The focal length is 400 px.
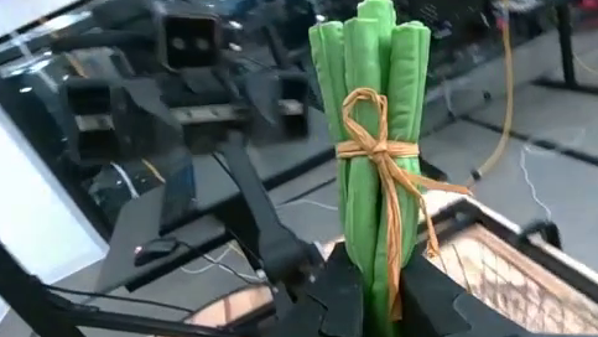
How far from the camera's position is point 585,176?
1.97 metres

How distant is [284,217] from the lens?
9.606ft

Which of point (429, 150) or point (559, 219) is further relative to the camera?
point (429, 150)

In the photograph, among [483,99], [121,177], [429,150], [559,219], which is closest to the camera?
[559,219]

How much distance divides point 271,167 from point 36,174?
3122mm

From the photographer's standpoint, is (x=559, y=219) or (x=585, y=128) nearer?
(x=559, y=219)

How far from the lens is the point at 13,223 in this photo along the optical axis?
317.0 cm

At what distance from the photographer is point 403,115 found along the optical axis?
86 millimetres

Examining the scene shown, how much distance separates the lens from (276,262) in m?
0.69

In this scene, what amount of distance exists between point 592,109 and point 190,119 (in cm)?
299.8

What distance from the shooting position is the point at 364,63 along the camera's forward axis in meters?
0.09

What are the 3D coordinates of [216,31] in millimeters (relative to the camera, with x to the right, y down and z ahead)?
(-67, -111, 339)

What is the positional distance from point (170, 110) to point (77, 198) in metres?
3.82

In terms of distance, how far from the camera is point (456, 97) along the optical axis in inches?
140.38

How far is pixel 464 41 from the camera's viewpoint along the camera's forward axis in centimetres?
223.1

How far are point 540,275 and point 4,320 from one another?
156.23 inches

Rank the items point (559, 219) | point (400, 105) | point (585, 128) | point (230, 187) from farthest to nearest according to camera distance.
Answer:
point (585, 128), point (559, 219), point (230, 187), point (400, 105)

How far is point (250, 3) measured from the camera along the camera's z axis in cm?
346.5

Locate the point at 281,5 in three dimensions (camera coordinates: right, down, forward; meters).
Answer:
(-0.139, -1.390, 3.523)

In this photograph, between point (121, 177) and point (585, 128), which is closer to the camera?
point (585, 128)

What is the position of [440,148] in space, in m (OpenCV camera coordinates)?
(1.041, -0.151, 2.879)
